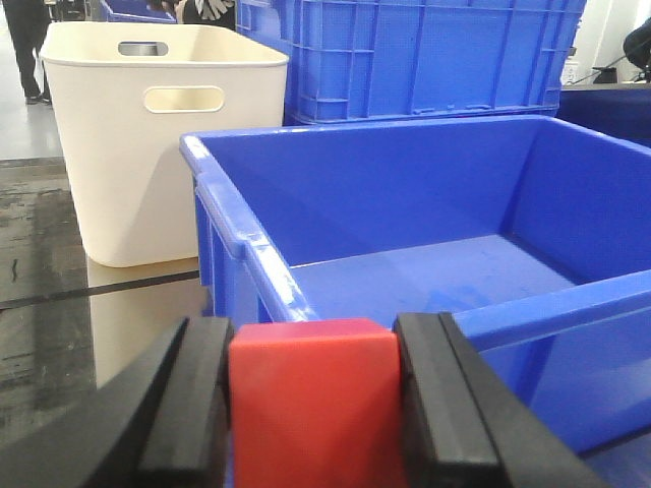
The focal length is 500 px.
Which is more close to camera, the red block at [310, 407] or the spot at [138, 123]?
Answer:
The red block at [310, 407].
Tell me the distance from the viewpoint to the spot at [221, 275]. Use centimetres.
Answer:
Approximately 43.6 centimetres.
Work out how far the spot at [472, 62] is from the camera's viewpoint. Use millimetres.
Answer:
Approximately 652 millimetres.
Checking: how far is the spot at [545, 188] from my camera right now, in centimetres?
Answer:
Approximately 64.9 centimetres.
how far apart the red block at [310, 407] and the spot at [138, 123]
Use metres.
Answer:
Approximately 0.457 metres.
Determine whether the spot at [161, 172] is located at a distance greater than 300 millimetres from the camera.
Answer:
Yes.
